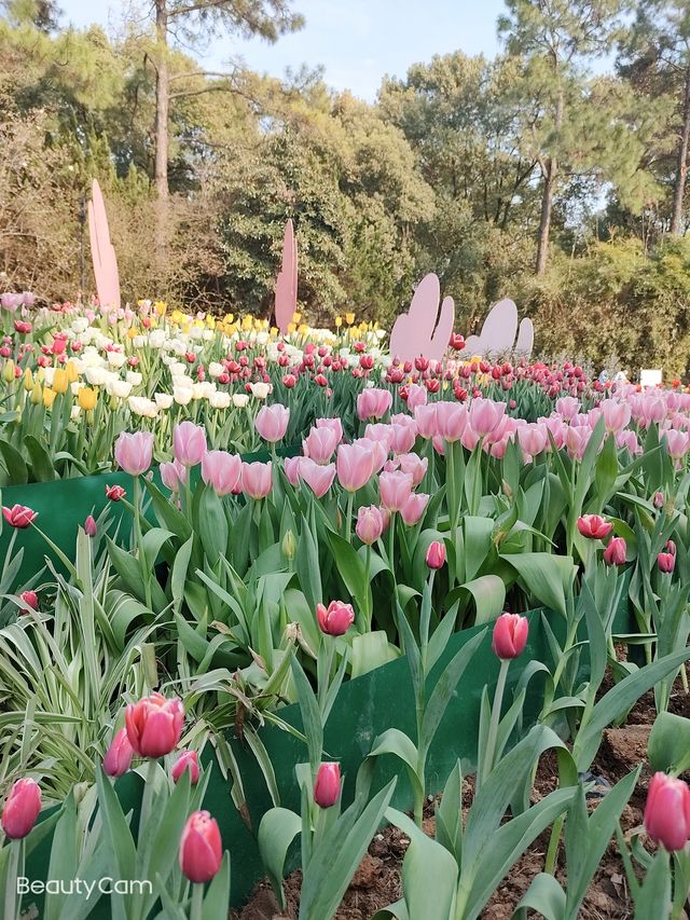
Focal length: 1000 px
The straight-line distance between the point at (554,609) and the tulip stem near (494,722) is 0.5 m.
The tulip stem near (494,722) has a depth from the camera of 1.4 m.
The point at (253,749) and the tulip near (201,848) are 0.5 m apart.
